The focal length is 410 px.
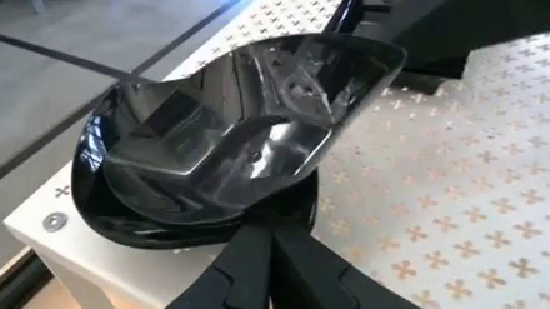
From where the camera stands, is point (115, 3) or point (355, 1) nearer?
point (355, 1)

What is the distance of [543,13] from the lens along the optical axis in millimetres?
124

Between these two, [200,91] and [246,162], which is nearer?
[246,162]

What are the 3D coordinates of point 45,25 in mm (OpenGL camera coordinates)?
(-1567, 883, -2631)

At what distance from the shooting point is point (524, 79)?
0.206 m

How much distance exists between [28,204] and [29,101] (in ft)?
7.096

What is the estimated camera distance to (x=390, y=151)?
0.174m

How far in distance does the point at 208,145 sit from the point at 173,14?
2746mm

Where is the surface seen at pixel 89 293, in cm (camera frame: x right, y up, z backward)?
(-9.1, -6.8, -18.8)

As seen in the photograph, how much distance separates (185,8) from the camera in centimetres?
269.4

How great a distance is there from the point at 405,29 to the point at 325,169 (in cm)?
6.3

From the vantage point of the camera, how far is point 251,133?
133 millimetres

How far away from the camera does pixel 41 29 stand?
260.2 centimetres

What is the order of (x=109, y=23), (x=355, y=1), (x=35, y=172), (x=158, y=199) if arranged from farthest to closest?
(x=109, y=23), (x=35, y=172), (x=355, y=1), (x=158, y=199)

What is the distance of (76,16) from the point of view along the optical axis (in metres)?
2.704

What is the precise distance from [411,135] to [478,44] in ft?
0.187

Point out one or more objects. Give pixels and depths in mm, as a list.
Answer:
- white perforated rack [480,187]: 157 mm

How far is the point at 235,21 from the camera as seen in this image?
27.5 cm
